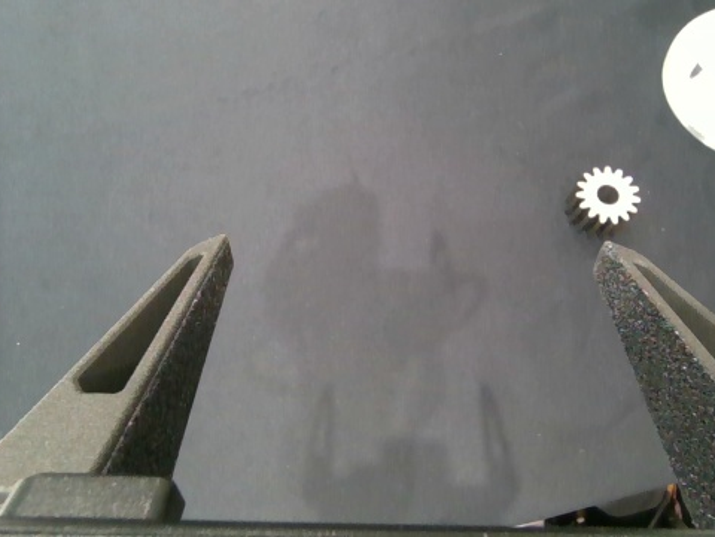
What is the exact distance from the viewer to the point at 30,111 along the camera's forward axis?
0.402m

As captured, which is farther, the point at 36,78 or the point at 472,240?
the point at 36,78

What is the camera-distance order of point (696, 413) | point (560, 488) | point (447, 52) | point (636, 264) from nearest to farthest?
point (696, 413) → point (636, 264) → point (560, 488) → point (447, 52)

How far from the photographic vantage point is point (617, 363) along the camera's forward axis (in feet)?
1.025

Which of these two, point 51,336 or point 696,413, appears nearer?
point 696,413

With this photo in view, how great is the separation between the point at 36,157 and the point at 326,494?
340 millimetres

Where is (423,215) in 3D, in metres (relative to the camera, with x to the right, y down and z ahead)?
(0.049, -0.039, 0.353)

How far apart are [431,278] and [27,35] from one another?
408 millimetres

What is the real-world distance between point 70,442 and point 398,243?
0.954 feet

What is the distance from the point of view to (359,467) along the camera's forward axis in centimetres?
30.7

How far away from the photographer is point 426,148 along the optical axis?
36.8cm

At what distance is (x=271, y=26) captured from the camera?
41.1cm

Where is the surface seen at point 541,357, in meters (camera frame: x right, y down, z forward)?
(0.123, 0.059, 0.317)

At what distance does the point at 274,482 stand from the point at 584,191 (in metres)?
0.279

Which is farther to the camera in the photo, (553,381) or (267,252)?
(267,252)

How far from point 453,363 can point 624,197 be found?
0.160 m

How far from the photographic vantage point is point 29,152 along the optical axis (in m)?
0.390

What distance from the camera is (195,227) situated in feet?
1.188

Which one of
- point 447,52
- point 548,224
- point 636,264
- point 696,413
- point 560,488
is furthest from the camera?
point 447,52

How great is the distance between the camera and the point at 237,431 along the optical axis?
31.9cm

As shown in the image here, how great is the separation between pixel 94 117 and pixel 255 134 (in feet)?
0.443

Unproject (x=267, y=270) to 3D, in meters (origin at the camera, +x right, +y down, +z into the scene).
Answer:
(-0.064, 0.002, 0.349)

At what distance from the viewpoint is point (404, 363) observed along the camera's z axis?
323 millimetres
